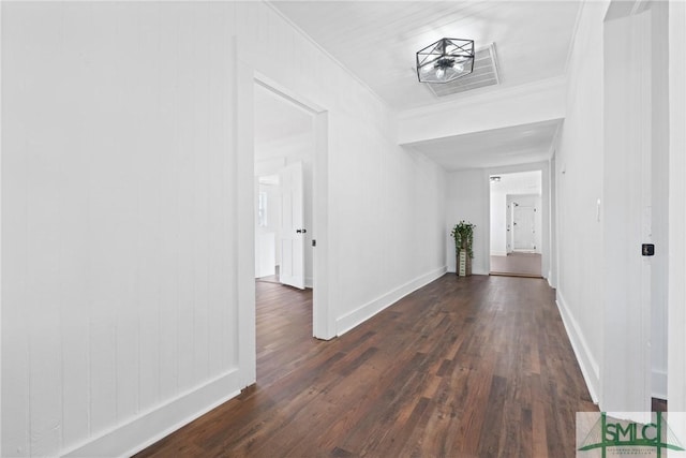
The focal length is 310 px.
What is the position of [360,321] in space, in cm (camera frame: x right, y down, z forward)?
(20, 102, 346)

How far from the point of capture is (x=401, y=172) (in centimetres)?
460

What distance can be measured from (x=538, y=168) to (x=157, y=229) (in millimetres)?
6763

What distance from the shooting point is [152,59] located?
5.28 ft

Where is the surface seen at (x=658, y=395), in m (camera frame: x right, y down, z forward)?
(1.97, 1.03, 1.95)

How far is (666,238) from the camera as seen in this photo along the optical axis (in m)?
1.87

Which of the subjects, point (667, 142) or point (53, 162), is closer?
point (53, 162)

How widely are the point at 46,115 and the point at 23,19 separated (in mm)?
357

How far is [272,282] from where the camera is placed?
5.88 meters

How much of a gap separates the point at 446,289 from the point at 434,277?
2.91 feet

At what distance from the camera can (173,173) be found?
170cm

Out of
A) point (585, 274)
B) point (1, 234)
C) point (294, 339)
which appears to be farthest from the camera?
point (294, 339)

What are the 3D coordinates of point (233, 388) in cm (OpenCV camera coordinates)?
(-71, 103, 202)

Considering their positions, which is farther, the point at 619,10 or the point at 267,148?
the point at 267,148

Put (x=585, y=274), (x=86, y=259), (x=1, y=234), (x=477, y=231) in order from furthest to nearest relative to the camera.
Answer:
(x=477, y=231)
(x=585, y=274)
(x=86, y=259)
(x=1, y=234)

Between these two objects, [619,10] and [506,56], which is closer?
[619,10]

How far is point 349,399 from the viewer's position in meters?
1.97

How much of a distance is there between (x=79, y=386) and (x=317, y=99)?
257 centimetres

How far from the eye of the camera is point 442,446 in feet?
5.07

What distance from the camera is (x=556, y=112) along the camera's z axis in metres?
3.44

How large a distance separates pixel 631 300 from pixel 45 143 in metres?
2.83

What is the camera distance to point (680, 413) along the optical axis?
2.84ft

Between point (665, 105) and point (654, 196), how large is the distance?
50 cm
